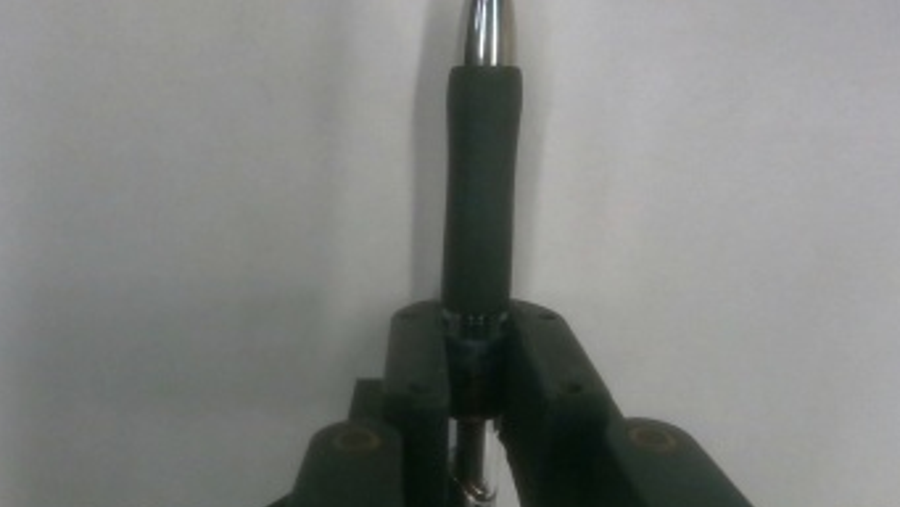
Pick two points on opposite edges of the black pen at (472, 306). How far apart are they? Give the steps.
True span ≈ 1.0 cm
Opposite edges: (441, 305), (507, 309)
Apparent span = √((507 - 441)² + (309 - 305)²) = 66 px
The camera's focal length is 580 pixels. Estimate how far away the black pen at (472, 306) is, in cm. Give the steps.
Depth = focal length · true span / apparent span = 580 · 1.0 / 66 = 8.8 cm
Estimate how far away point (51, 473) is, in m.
0.12
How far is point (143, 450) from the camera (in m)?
0.12
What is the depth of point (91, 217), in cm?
10.4
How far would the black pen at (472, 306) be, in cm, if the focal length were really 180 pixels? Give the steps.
Depth = focal length · true span / apparent span = 180 · 1.0 / 66 = 2.7 cm
